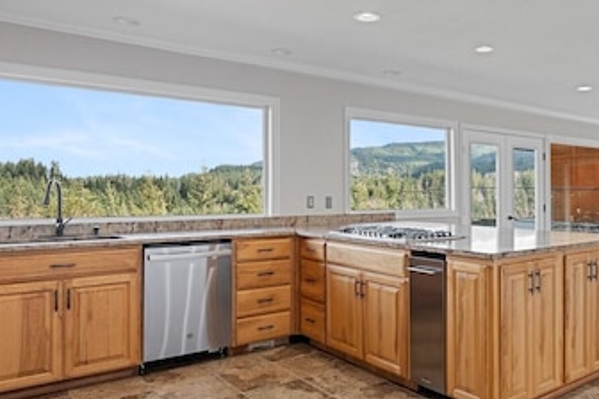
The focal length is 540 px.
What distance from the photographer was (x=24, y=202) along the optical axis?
4.26m

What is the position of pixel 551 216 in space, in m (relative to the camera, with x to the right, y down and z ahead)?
(3.58, 0.24, 7.15)

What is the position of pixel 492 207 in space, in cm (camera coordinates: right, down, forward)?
(245, 10, 651)

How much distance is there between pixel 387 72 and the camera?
5192mm

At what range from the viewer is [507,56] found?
445 centimetres

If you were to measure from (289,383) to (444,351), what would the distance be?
1.11 metres

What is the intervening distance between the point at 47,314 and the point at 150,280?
62 centimetres

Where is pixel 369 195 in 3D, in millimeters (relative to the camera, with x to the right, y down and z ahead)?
(748, -43, 5570)

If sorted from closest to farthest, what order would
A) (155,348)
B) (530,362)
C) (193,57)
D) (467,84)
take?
(530,362)
(155,348)
(193,57)
(467,84)

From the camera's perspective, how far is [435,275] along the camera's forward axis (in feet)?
9.87

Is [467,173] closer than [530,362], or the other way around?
[530,362]

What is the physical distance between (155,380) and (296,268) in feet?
4.28

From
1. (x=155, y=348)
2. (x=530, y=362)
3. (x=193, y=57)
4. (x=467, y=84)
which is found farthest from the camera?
(x=467, y=84)

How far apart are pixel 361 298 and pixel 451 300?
90 cm

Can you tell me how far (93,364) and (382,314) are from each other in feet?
6.12

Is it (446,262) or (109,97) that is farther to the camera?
(109,97)

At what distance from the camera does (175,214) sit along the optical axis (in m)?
4.74

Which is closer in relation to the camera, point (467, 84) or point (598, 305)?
point (598, 305)

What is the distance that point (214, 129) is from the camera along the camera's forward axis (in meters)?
4.93

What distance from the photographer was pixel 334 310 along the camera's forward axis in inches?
157

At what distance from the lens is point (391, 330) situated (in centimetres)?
338

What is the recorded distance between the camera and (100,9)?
3861 millimetres

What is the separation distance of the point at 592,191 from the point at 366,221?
4913 mm
